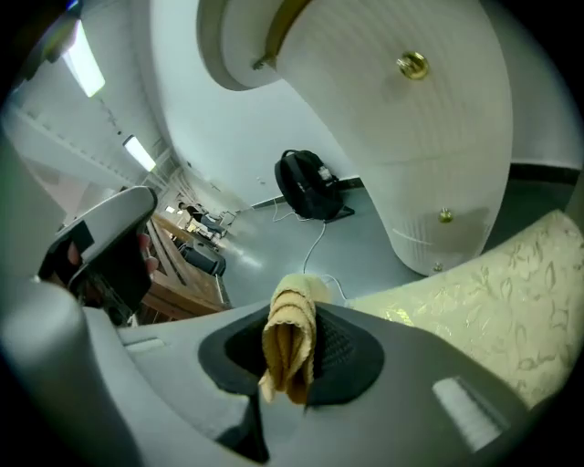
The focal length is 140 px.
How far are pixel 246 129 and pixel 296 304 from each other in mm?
1290

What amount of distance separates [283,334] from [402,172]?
0.823 feet

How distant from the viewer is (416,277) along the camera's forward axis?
39.3cm

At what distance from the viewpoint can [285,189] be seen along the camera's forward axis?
3.065 ft

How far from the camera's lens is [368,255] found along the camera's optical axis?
0.61 metres

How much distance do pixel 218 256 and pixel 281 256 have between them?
1499mm

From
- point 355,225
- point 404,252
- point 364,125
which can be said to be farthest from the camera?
point 355,225

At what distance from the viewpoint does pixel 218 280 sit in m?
1.63

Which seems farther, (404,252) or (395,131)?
(404,252)

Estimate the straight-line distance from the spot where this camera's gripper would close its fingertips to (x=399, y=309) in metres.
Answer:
0.12

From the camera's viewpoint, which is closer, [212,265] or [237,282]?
[237,282]

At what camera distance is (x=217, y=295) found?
124.2 cm

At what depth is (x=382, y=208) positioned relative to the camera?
11.78 inches

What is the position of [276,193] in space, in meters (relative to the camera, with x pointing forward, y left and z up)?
(1.708, 0.192, 0.491)

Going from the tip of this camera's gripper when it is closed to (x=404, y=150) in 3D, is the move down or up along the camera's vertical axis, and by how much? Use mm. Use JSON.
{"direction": "up", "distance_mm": 160}

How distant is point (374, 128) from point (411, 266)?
1.555 ft

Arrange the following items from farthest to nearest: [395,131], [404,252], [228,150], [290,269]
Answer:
1. [228,150]
2. [290,269]
3. [404,252]
4. [395,131]

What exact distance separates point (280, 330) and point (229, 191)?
9.840 ft

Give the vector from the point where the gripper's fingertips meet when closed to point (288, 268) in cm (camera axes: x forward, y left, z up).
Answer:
(86.9, 1.6, -21.1)

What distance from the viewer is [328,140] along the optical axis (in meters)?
0.71

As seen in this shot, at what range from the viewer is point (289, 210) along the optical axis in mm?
1544

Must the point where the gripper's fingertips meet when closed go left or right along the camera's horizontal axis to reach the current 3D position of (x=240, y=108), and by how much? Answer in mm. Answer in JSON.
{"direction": "left", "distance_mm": 368}

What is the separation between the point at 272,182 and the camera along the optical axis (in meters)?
1.52

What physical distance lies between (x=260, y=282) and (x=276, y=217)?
2.732 ft

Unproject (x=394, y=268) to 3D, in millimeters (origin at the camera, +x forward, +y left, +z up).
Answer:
(481, -424, -151)

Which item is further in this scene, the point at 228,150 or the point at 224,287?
the point at 224,287

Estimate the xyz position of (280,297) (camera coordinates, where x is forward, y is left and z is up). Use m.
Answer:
(0.091, 0.008, -0.046)
